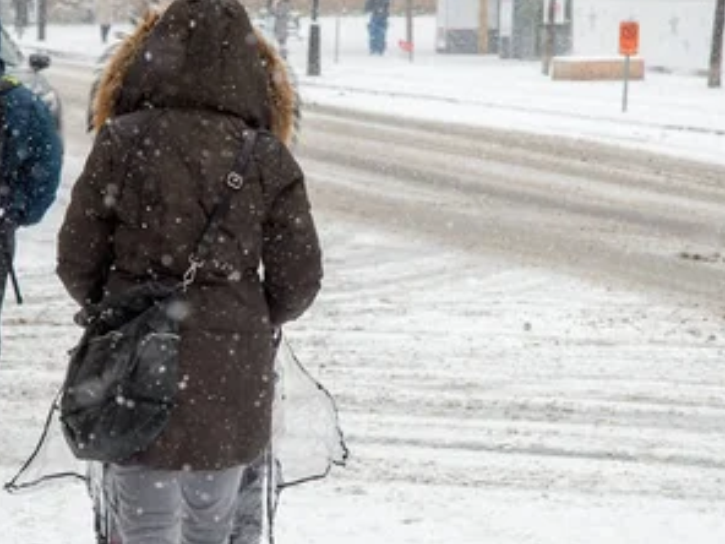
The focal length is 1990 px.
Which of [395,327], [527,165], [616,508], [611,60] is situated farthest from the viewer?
[611,60]

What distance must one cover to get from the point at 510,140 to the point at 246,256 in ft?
65.9

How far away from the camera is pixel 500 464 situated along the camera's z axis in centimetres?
810

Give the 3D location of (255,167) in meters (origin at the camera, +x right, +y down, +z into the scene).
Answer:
(-0.24, -0.24, 4.58)

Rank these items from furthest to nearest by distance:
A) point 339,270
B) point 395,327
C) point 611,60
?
point 611,60 > point 339,270 > point 395,327

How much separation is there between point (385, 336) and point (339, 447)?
19.0 feet

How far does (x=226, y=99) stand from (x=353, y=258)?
9.71m

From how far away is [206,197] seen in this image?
4545mm

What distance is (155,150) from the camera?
455cm

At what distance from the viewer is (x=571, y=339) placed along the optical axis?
36.4 ft

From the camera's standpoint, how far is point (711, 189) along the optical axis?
62.1 ft

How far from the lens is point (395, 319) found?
11725 millimetres

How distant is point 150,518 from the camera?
4612 millimetres

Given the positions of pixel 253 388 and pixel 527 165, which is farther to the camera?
pixel 527 165

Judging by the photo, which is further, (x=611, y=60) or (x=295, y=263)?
(x=611, y=60)

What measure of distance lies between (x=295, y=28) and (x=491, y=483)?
4108 cm

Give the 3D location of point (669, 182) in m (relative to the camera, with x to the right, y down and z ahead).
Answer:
(2.98, -0.87, 19.55)

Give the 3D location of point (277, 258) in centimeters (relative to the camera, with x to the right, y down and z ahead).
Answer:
(-20, -3, 466)

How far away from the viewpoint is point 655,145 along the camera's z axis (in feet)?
78.5

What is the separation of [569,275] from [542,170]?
7.45 meters

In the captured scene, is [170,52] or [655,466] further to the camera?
[655,466]

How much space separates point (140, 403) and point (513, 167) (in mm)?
16755

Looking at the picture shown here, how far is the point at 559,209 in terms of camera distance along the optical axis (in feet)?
56.8
